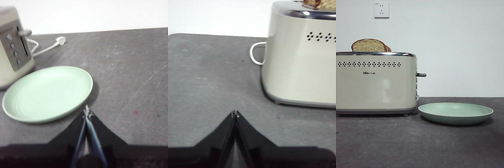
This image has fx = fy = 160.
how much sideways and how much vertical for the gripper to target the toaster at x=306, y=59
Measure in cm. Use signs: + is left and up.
-11.7, 1.6

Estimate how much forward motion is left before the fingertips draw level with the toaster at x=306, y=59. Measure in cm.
15.9

